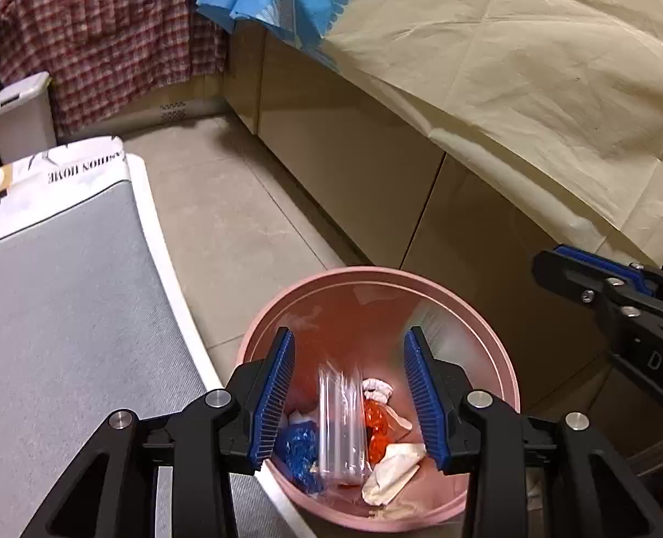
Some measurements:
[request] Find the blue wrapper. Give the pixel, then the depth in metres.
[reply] x=299, y=452, 0.361 metres
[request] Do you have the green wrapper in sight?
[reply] No
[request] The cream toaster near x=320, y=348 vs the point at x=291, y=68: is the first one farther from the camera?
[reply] This image doesn't seem to have a cream toaster in it.
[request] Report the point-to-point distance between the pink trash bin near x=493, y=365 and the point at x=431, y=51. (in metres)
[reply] 0.320 metres
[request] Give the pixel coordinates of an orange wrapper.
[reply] x=376, y=427
